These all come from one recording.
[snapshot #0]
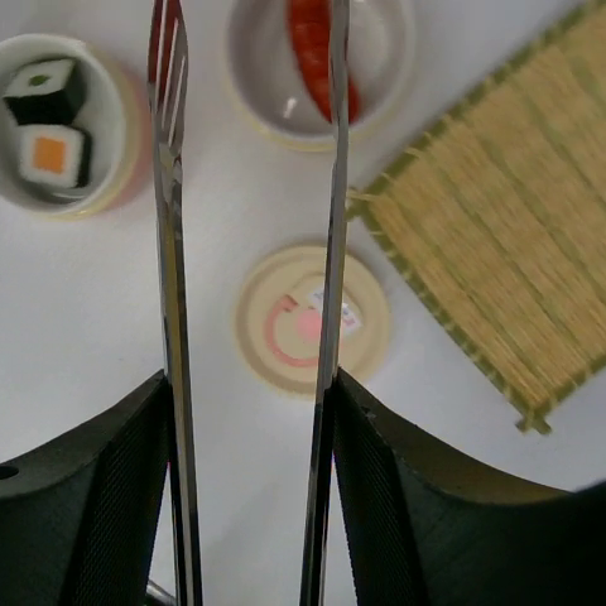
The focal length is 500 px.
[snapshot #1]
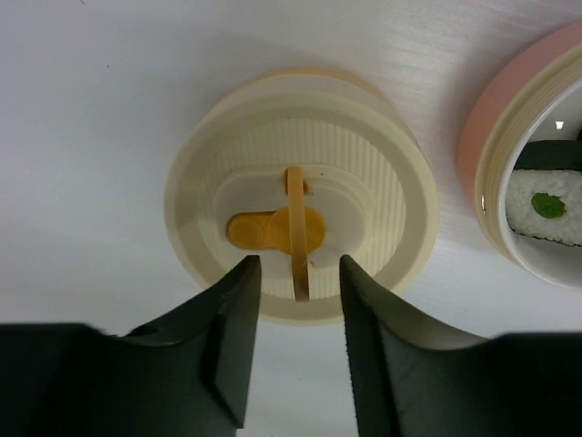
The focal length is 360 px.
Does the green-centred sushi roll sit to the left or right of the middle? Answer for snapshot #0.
Left
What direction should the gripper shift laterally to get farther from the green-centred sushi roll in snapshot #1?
Left
